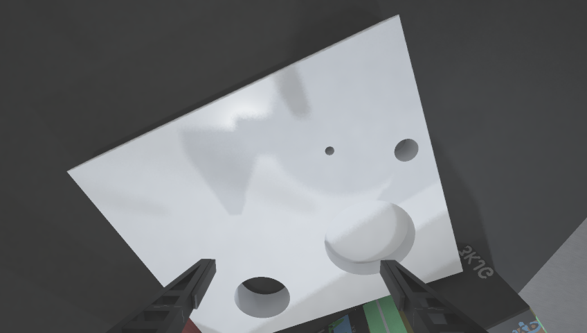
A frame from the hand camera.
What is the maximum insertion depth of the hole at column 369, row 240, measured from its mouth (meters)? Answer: About 0.01 m.
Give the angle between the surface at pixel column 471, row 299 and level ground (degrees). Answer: About 90°.
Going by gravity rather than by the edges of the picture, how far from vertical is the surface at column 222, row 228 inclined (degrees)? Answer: About 90°.
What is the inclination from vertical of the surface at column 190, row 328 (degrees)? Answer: About 0°.
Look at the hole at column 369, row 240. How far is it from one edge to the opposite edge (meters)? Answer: About 0.05 m.
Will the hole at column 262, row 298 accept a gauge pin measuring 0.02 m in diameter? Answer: Yep.
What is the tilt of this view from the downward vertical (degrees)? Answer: About 22°.
